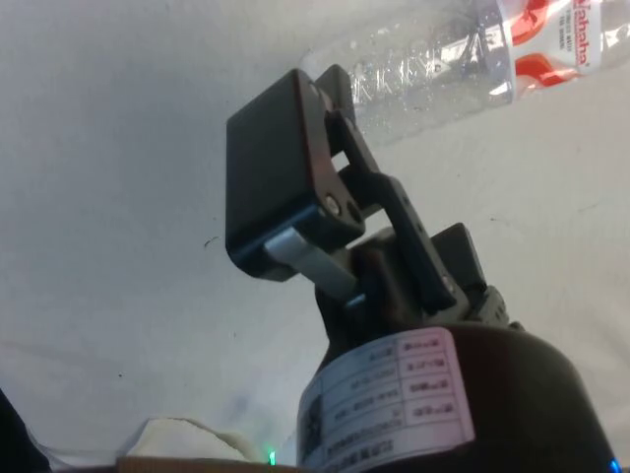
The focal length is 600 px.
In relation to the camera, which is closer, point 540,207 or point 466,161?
point 466,161

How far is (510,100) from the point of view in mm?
334

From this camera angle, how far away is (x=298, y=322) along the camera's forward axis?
0.554 m

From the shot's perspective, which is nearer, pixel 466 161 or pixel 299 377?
pixel 466 161

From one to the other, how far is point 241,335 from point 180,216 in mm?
157

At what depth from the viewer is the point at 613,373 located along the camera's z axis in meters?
0.645

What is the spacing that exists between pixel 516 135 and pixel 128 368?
0.414 metres

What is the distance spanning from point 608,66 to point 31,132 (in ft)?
1.146

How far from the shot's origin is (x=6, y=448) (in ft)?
2.227

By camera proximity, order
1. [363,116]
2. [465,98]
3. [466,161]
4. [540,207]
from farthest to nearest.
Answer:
[540,207] > [466,161] > [363,116] > [465,98]

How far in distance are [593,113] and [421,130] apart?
11.8cm

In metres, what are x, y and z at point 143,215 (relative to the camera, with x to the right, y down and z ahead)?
(-0.130, -0.024, 0.448)

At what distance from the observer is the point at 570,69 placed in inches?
12.75

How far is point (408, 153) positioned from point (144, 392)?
1.248 feet

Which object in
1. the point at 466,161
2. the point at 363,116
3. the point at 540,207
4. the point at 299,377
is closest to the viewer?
the point at 363,116

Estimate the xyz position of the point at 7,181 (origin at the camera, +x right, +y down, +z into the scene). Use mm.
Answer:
(-214, -45, 418)

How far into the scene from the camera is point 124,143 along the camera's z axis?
1.317 feet

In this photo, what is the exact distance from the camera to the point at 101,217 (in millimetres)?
447

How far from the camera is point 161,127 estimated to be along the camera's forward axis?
395 mm

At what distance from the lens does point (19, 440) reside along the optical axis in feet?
2.204

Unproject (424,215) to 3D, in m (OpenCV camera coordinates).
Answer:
(0.084, -0.025, 0.468)

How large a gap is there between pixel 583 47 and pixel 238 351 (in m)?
0.397

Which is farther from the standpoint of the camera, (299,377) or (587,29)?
(299,377)
